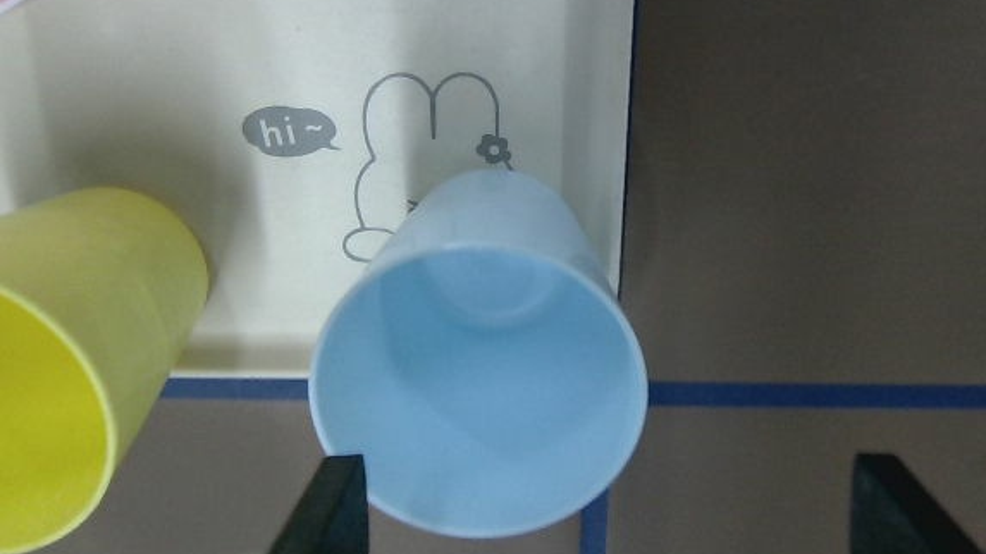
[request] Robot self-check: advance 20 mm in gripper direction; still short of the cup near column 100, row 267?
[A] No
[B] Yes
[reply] [B] Yes
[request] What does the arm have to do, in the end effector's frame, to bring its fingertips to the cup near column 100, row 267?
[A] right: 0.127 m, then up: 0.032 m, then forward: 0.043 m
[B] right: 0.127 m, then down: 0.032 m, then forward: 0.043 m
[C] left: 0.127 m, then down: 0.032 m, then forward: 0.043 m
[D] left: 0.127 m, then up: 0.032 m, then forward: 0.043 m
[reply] [D] left: 0.127 m, then up: 0.032 m, then forward: 0.043 m
